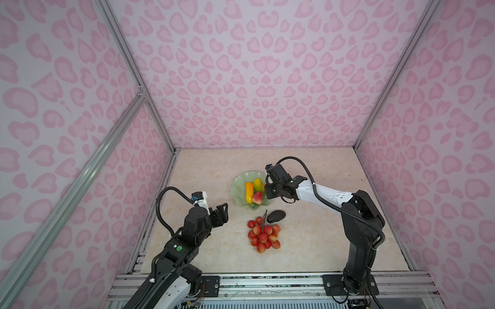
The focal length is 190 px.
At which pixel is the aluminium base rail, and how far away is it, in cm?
(242, 288), 75.8 cm
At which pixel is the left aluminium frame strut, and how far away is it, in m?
(140, 97), 0.909 m
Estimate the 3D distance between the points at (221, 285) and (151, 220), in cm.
47.6
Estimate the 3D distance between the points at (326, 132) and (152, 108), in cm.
99.9
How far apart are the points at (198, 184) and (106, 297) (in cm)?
57.4
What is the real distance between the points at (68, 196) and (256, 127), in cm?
87.0
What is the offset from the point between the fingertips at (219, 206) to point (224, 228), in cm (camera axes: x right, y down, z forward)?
0.6, 12.4, 11.0
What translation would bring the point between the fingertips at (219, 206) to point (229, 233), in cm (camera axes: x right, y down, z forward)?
3.2, 14.3, 9.3
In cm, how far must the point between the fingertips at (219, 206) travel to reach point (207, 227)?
18.5
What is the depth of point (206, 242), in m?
0.86
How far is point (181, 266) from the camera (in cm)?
52.9
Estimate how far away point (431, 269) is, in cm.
77.3
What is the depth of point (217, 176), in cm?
109.7
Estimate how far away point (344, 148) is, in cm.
124.6
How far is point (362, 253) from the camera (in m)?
0.55
